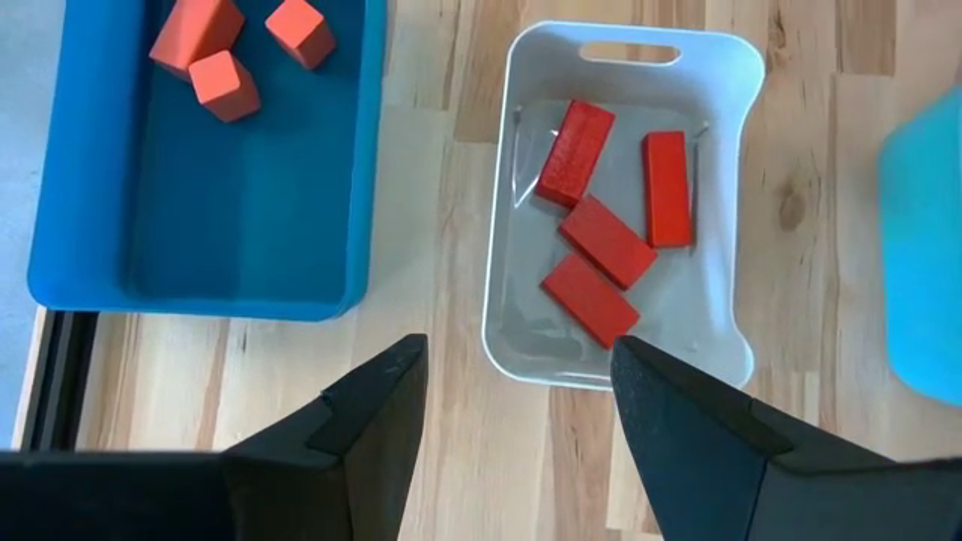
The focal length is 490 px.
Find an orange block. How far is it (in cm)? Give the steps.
Position in the image: (221, 80)
Edge pixels: (197, 98), (250, 76)
Apparent size = sqrt((250 - 197)^2 + (98 - 76)^2) = 57 px
Actual size ≈ 3.6 cm
Distance = focal length * actual size / apparent size = 490 * 3.6 / 57 = 30.9 cm
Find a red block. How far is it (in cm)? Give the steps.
Position in the image: (586, 125)
Edge pixels: (554, 202), (594, 106)
Apparent size = sqrt((594 - 554)^2 + (202 - 106)^2) = 104 px
Actual size ≈ 6.4 cm
Distance = focal length * actual size / apparent size = 490 * 6.4 / 104 = 30.2 cm
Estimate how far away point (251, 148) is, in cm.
34.4
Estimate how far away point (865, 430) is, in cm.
31.2
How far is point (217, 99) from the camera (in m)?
0.317
